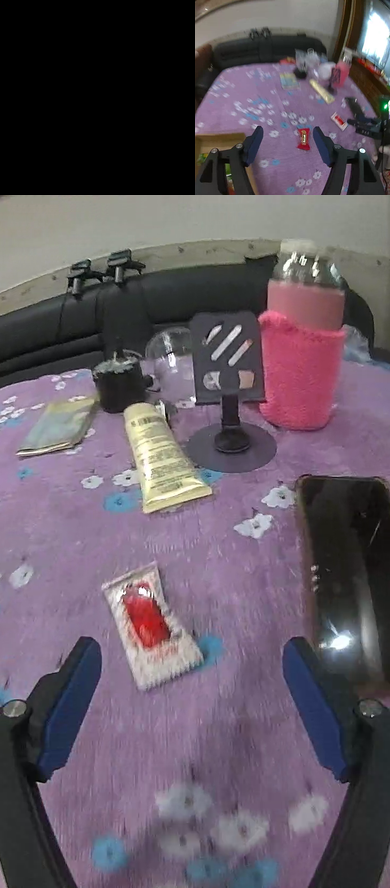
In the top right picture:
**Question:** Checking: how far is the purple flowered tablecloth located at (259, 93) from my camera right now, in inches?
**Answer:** Depth: 14.3in.

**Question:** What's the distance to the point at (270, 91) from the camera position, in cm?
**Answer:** Somewhere near 37.8cm.

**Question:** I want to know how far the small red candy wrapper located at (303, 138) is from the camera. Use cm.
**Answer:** Roughly 23.7cm from the viewpoint.

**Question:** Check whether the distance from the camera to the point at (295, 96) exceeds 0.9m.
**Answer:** no

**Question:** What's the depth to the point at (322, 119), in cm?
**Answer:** Looks like 30.8cm.

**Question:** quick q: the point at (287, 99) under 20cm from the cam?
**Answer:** no

